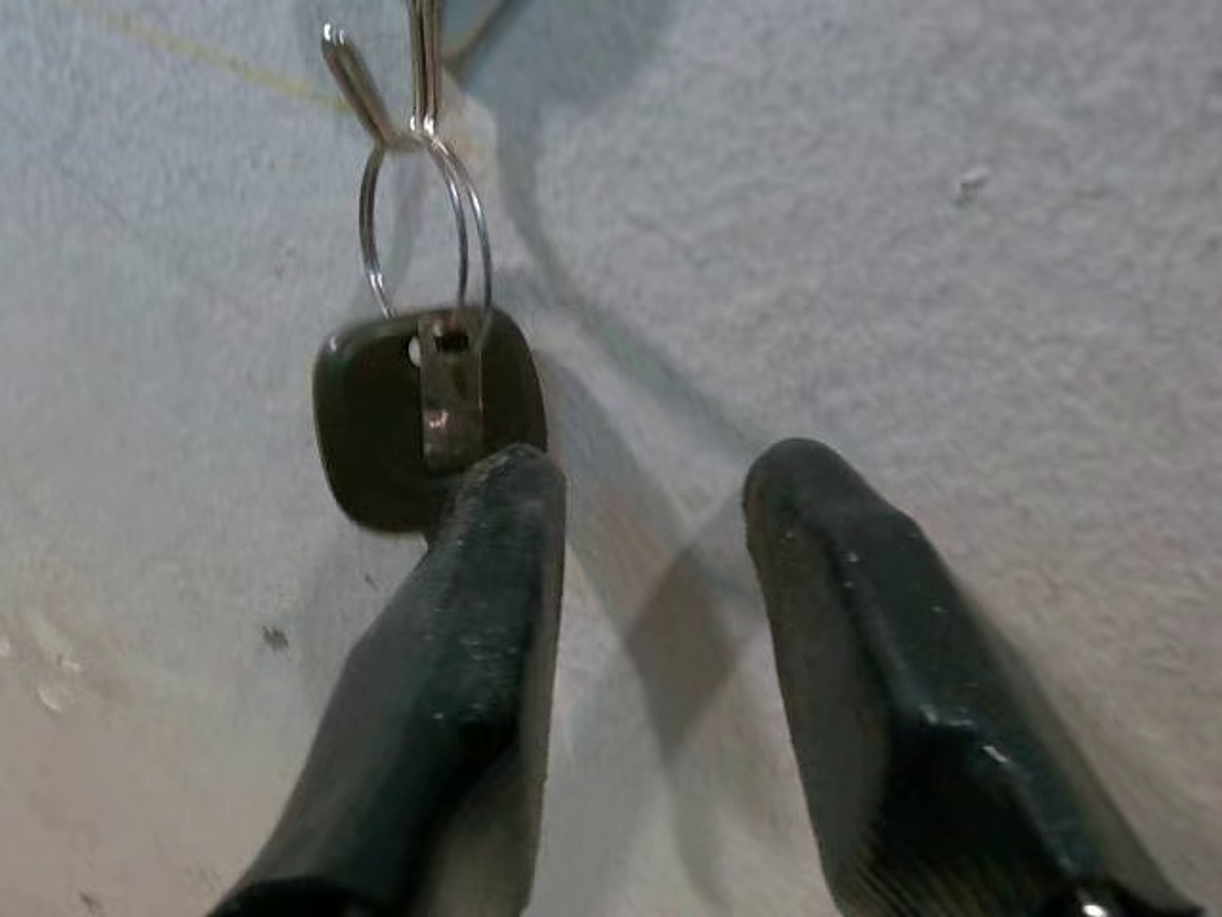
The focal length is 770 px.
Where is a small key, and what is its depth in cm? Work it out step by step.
Pixel: (409, 411)
Endpoints: (320, 440), (540, 402)
Span in the image = sqrt((540 - 320)**2 + (440 - 402)**2) = 223 px
Real span ~ 3.4 cm
Distance = focal length * real span / span in the image = 770 * 3.4 / 223 = 11.7 cm
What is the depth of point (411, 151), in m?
0.107
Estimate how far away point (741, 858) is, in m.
0.136
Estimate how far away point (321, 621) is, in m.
0.163
